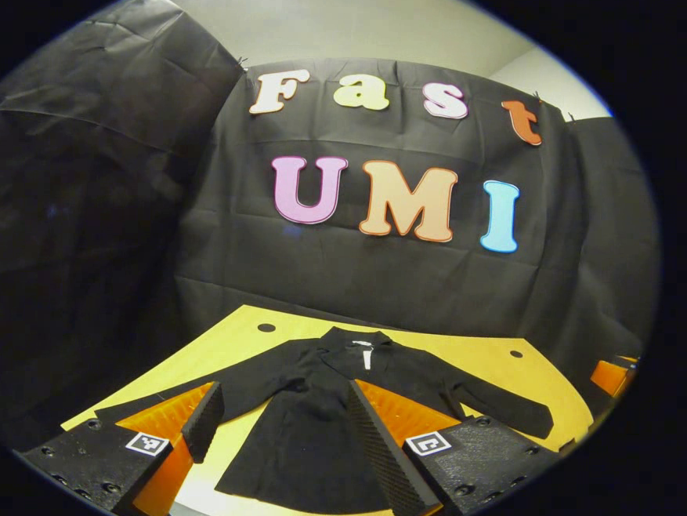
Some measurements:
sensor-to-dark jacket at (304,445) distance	25.9 cm.
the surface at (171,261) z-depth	81.9 cm.
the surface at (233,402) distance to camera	31.4 cm.
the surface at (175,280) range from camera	86.8 cm.
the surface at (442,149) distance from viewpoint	78.6 cm.
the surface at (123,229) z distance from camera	49.7 cm.
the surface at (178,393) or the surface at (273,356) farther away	The surface at (273,356).
